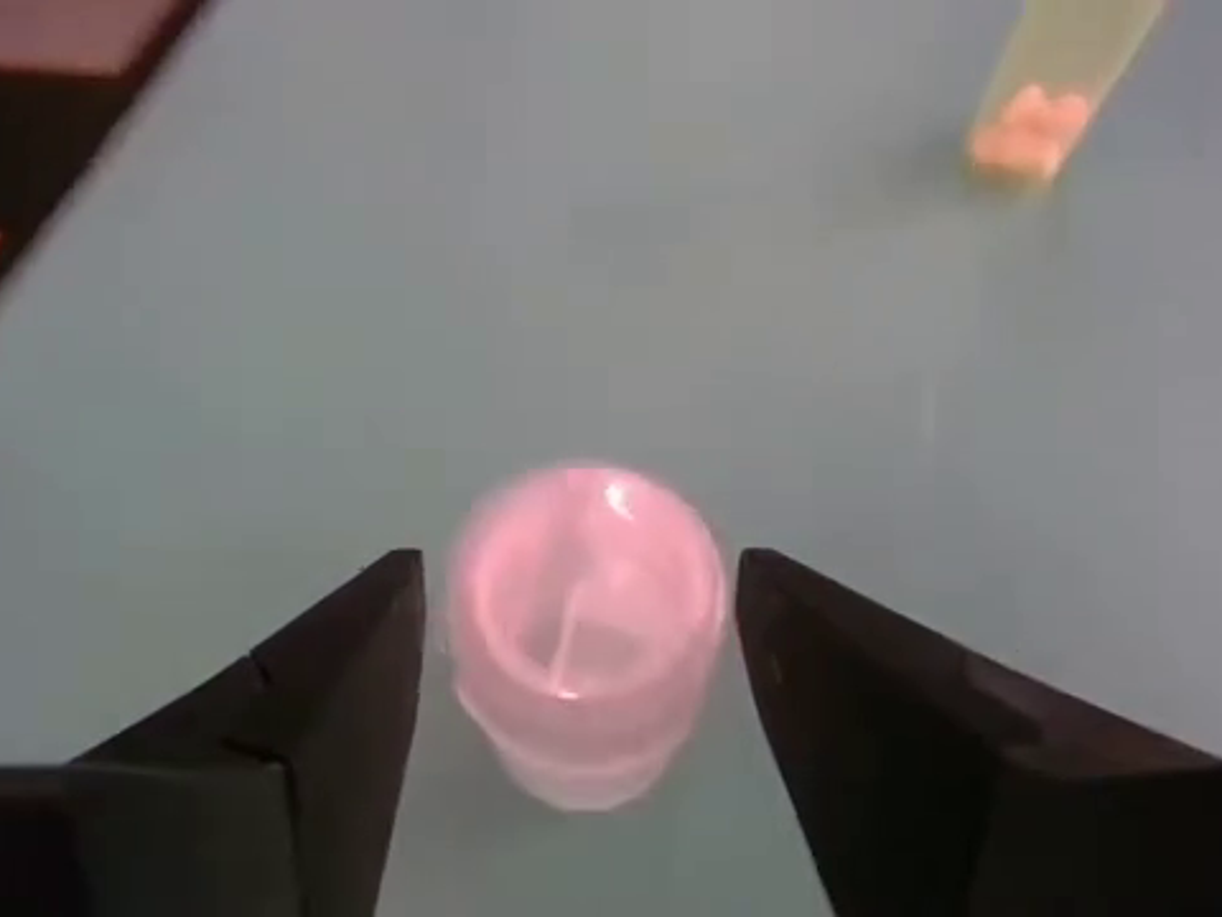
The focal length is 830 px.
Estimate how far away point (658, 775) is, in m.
0.130
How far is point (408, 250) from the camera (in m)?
0.196
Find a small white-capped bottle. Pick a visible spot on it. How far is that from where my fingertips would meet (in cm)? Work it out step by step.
Where the fingertips would meet: pixel (604, 595), depth ≈ 10.9 cm
Small white-capped bottle: pixel (586, 635), depth ≈ 9.0 cm
Forward = object depth − fingertip depth = 9.0 − 10.9 = -1.9 cm
Right of the fingertips ≈ -0.4 cm
Down from the fingertips ≈ 0.1 cm
Straight-line distance = √(forward² + right² + down²) = √((-1.9)² + (-0.4)² + 0.1²) = 1.9 cm
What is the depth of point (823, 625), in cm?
8.3
